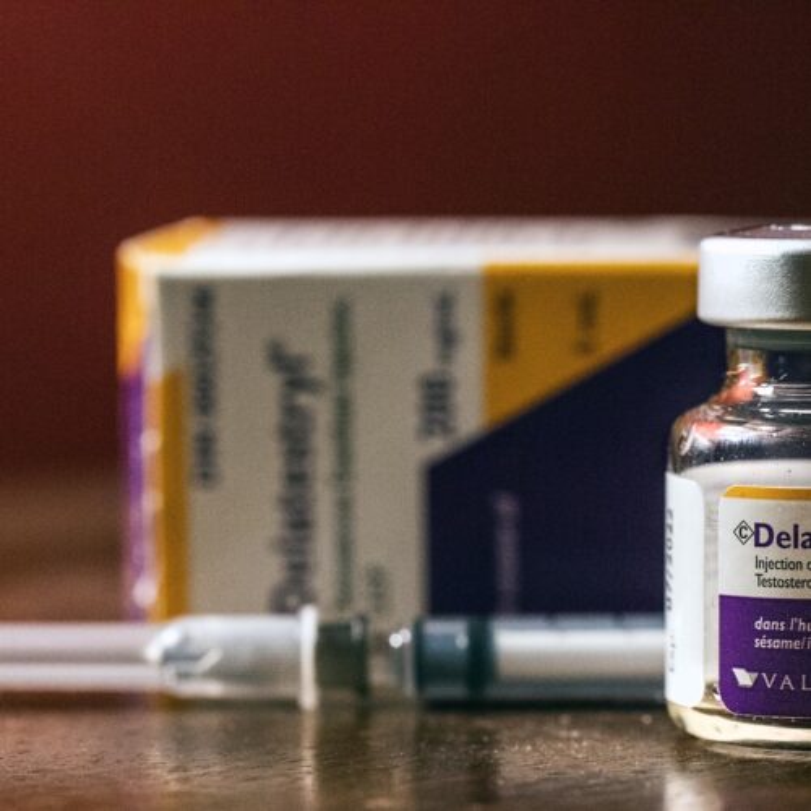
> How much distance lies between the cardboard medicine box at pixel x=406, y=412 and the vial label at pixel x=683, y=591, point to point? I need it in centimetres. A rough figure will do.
5 centimetres
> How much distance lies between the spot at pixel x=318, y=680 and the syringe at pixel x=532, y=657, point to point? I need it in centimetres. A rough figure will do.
2 centimetres
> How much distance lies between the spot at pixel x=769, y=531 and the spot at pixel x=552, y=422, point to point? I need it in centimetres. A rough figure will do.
5 centimetres
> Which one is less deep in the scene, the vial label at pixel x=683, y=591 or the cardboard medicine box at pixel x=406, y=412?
The vial label
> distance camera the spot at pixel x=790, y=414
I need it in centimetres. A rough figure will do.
25 centimetres
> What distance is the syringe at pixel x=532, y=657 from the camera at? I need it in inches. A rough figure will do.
11 inches
